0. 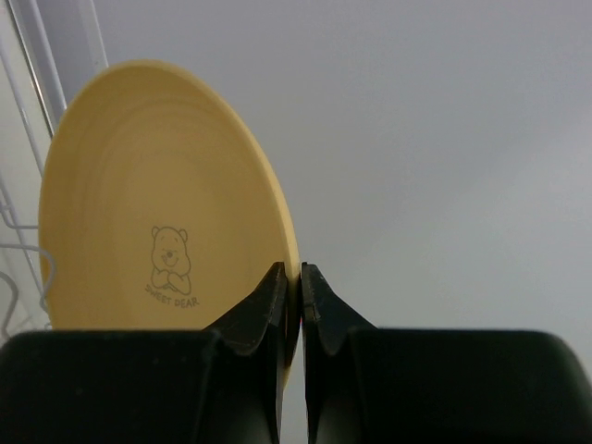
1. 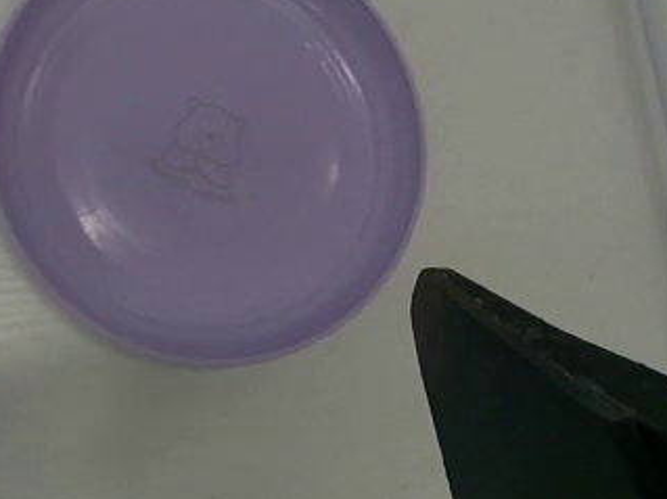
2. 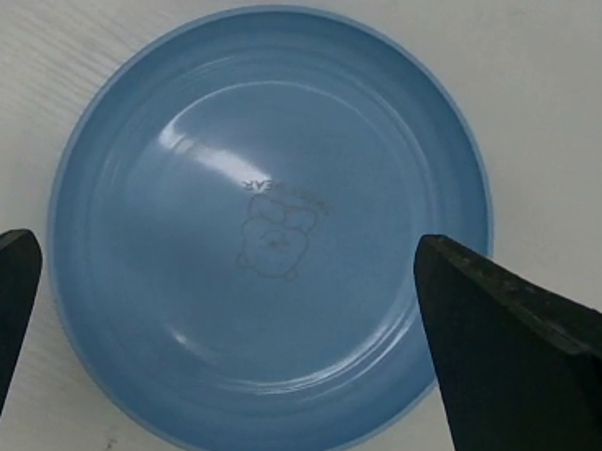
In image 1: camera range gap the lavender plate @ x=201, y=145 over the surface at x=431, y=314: 22 cm
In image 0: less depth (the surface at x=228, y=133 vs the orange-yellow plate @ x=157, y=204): the surface at x=228, y=133
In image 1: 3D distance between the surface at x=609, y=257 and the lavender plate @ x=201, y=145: 22 cm
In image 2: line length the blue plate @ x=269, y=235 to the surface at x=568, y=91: 18 cm
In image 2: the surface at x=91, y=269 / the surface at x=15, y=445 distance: 8 cm
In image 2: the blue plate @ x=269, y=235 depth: 30 cm
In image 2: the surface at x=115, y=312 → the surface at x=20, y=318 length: 14 cm
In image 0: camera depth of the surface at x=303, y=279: 12 cm
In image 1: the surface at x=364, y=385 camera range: 39 cm
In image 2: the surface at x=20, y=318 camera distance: 14 cm
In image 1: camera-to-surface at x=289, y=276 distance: 37 cm
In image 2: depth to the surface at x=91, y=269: 27 cm
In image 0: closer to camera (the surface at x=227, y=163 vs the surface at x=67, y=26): the surface at x=227, y=163
